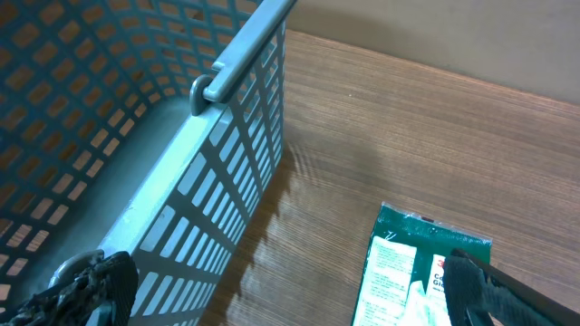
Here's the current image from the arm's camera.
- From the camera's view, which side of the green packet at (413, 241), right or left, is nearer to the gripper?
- Left.
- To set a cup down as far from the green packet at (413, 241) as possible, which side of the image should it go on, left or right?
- Left.
